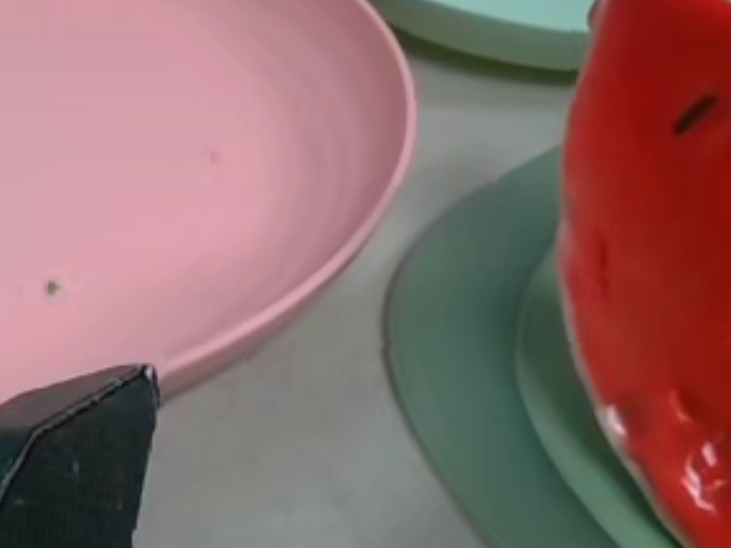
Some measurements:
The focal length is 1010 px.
Prompt: Is the spot at pixel <110, 338> nearer to the camera than the spot at pixel <13, 526>, or the other way round?
Response: the spot at pixel <13, 526>

Prompt: Is the spot at pixel <201, 506> nearer to the camera than the spot at pixel <521, 57>, or the other way round?
Response: the spot at pixel <201, 506>

Prompt: Is the spot at pixel <600, 295> nearer to the camera than the spot at pixel <224, 161>, or the other way round?
Response: the spot at pixel <600, 295>

